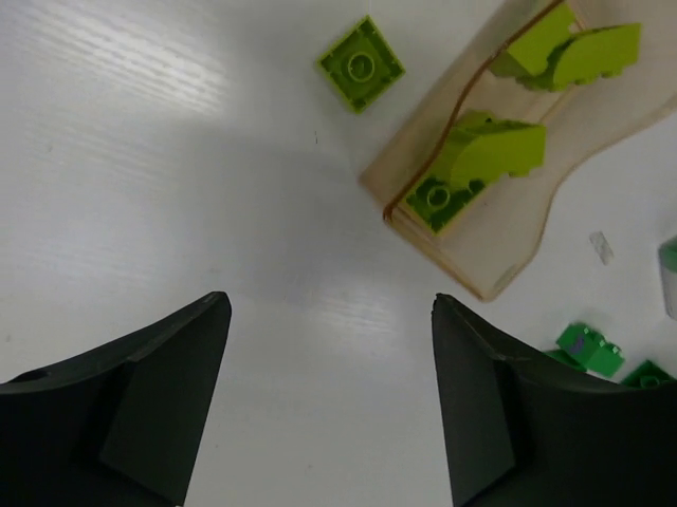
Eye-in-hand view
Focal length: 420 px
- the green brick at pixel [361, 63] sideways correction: Right: 16 millimeters
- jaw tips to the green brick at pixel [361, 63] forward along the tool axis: 115 millimeters
